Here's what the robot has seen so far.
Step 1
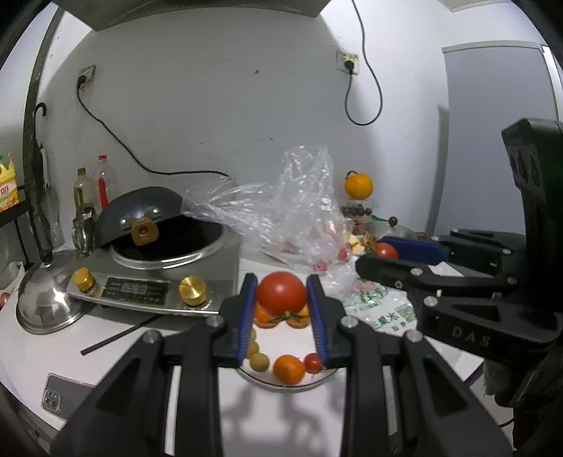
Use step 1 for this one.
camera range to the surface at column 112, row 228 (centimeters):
36.1
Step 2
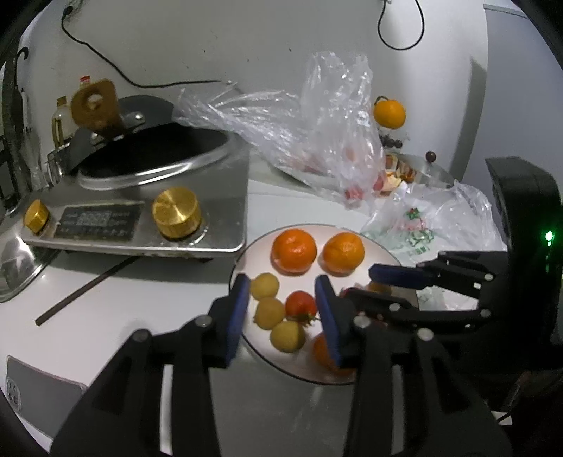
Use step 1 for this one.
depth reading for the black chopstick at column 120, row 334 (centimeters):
25.1
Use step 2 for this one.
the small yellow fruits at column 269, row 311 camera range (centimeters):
15.8
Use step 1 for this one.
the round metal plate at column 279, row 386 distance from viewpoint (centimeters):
19.6
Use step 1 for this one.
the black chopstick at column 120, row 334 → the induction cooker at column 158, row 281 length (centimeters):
12.6
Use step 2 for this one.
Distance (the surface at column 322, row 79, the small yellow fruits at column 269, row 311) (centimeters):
31.2
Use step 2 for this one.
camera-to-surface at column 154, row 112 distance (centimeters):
27.9
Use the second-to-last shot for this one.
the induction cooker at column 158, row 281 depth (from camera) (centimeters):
29.4
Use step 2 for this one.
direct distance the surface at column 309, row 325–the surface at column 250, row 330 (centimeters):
5.3
